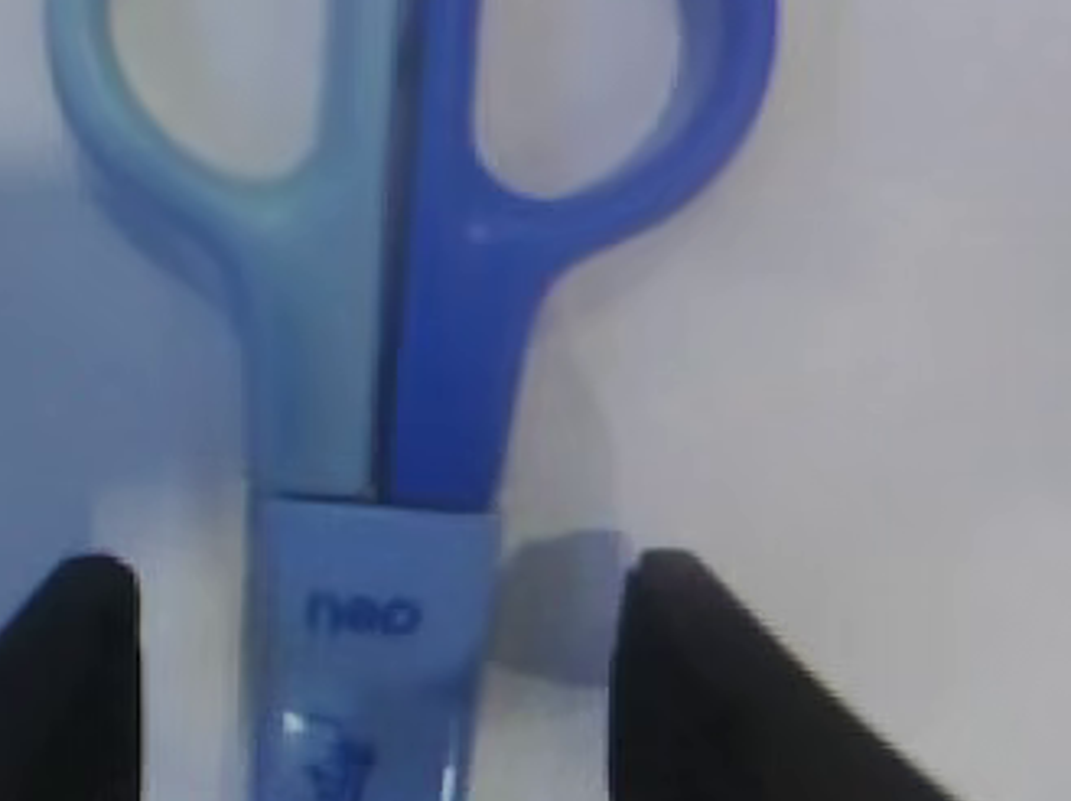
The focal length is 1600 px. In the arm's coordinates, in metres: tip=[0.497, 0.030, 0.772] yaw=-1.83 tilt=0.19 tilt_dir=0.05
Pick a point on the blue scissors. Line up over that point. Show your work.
Blue scissors: pixel (395, 265)
Where the gripper would land: (384, 691)
Error right in the picture ≈ 0.000 m
Error up in the picture ≈ 0.032 m
Picture right, in the arm's axes = (cos(yaw), sin(yaw)) = (cos(-1.83), sin(-1.83)) = (-0.256, -0.967)
Picture up, in the arm's axes = (-sin(yaw), cos(yaw)) = (0.967, -0.256)
Move = error right × picture right + error up × picture up = 0.000 × (-0.256, -0.967) + 0.032 × (0.967, -0.256) = (0.031, -0.008) m
Target = tip + move = (0.497, 0.030) + (0.031, -0.008) = (0.528, 0.022) m
Distance to move = √(0.031² + (-0.008)²) = 0.032 m
Lined up before the move (within 0.02 m)? 0.032 ≥ 0.02, so no
